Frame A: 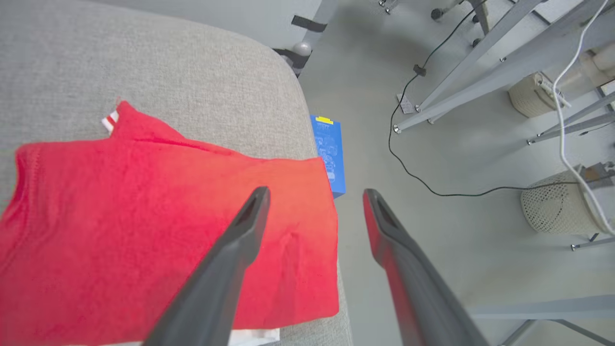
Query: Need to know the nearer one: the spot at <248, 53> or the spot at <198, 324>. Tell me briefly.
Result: The spot at <198, 324>.
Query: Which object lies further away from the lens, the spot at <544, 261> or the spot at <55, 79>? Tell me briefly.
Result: My answer is the spot at <544, 261>.
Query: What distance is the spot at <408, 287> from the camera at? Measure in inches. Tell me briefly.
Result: The camera is 2.6 inches from the spot at <408, 287>.
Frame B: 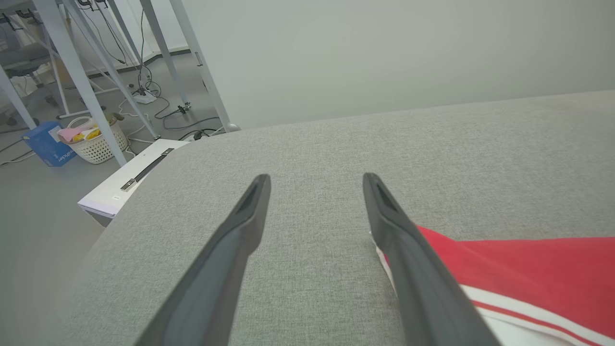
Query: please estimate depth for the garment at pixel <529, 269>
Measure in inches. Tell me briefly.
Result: 6.8 inches, roughly.
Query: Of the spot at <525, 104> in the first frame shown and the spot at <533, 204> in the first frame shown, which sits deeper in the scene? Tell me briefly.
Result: It would be the spot at <525, 104> in the first frame shown.
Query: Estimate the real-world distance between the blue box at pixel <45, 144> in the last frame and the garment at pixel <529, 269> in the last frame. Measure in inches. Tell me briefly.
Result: Just about 72.8 inches.
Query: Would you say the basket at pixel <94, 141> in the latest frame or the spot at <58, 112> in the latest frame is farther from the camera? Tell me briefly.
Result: The spot at <58, 112> in the latest frame is deeper.
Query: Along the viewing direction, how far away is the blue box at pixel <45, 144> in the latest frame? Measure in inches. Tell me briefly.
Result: About 45.9 inches.
